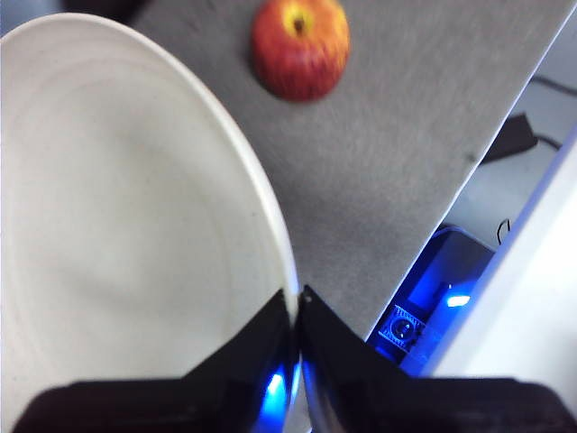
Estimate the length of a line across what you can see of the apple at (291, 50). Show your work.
Actual span: about 7.4 cm
Edge pixels: (252, 50), (349, 50)
Apparent span = 349 - 252 = 97 px
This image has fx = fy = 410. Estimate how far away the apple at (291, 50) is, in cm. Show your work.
Depth = focal length * actual span / apparent span = 410 * 7.4 / 97 = 31.3 cm
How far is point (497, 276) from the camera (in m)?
0.252
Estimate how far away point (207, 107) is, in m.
0.125
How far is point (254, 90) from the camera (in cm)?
35.0
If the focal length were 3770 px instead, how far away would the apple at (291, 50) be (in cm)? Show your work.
Depth = focal length * actual span / apparent span = 3770 * 7.4 / 97 = 287.6 cm
